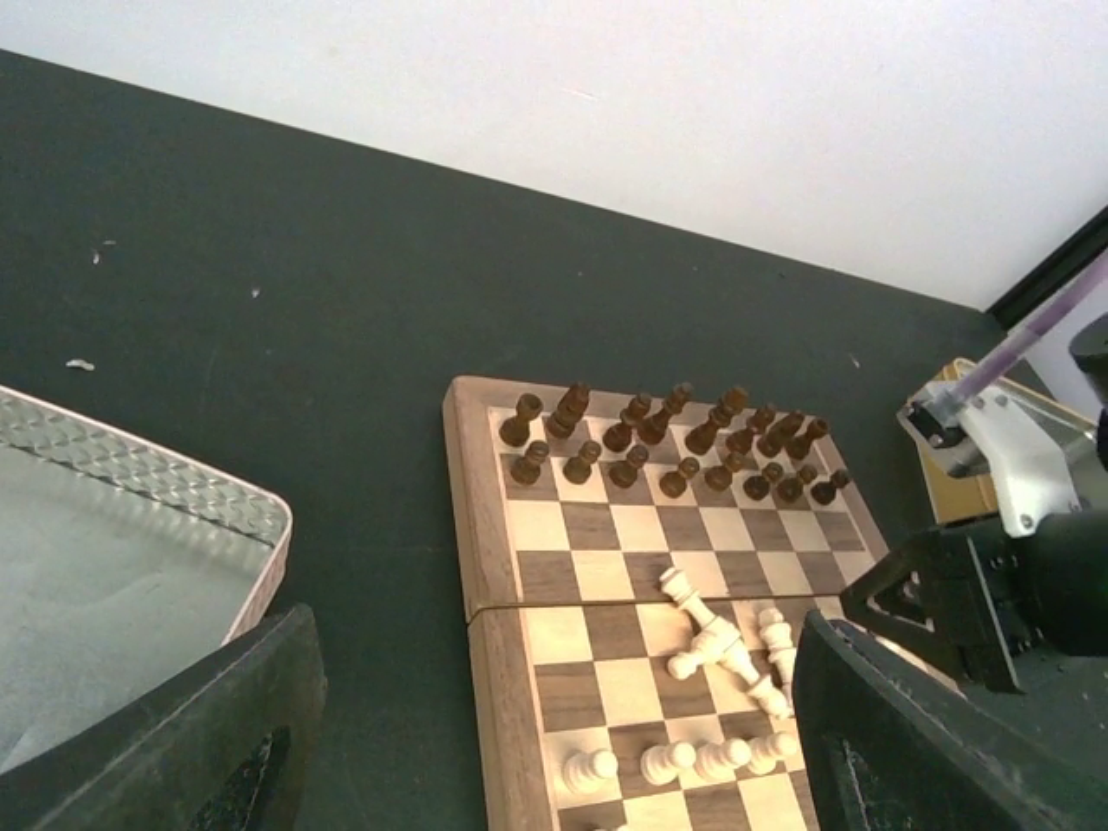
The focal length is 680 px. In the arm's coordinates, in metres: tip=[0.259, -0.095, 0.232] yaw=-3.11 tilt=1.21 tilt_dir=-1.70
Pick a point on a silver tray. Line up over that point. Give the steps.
Silver tray: at (158, 502)
Where the gripper would land: below the picture
Gap right in the picture ≈ -0.112 m
Gap up in the picture ≈ 0.138 m
Picture right, in the arm's axes = (cos(yaw), sin(yaw)) = (cos(-3.11), sin(-3.11)) = (-1.000, -0.032)
Picture up, in the arm's axes = (-sin(yaw), cos(yaw)) = (0.032, -1.000)
Move = gap right · picture right + gap up · picture up = -0.112 · (-1.000, -0.032) + 0.138 · (0.032, -1.000) = (0.116, -0.134) m
Target = tip + move = (0.259, -0.095) + (0.116, -0.134) = (0.375, -0.229) m
Distance to move = √(0.116² + (-0.134)²) = 0.177 m
Already lined up (within 0.02 m)? 0.177 ≥ 0.02, so no
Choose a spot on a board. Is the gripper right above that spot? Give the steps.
Board: at (489, 591)
Where the gripper would land: below the picture
Gap right in the picture ≈ 0.044 m
Gap up in the picture ≈ 0.116 m
Picture right, in the arm's axes = (cos(yaw), sin(yaw)) = (cos(-3.11), sin(-3.11)) = (-1.000, -0.032)
Picture up, in the arm's axes = (-sin(yaw), cos(yaw)) = (0.032, -1.000)
Move = gap right · picture right + gap up · picture up = 0.044 · (-1.000, -0.032) + 0.116 · (0.032, -1.000) = (-0.040, -0.117) m
Target = tip + move = (0.259, -0.095) + (-0.040, -0.117) = (0.219, -0.212) m
Distance to move = √((-0.040)² + (-0.117)²) = 0.124 m
Lined up (within 0.02 m)? 0.124 ≥ 0.02, so no
